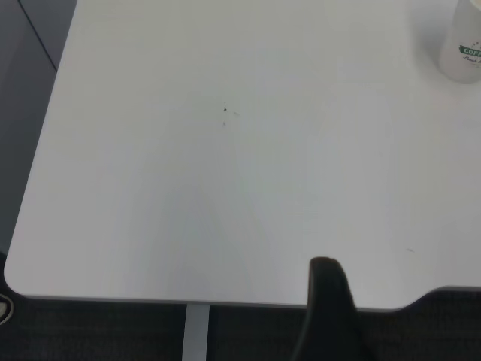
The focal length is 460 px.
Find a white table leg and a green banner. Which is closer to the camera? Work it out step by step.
White table leg: at (194, 350), depth ≈ 127.3 cm
Green banner: at (470, 52), depth ≈ 55.8 cm
Compare the depths: 55.8 < 127.3
Answer: green banner
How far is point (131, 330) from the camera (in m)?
1.314
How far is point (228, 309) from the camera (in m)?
1.321
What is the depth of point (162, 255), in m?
0.504
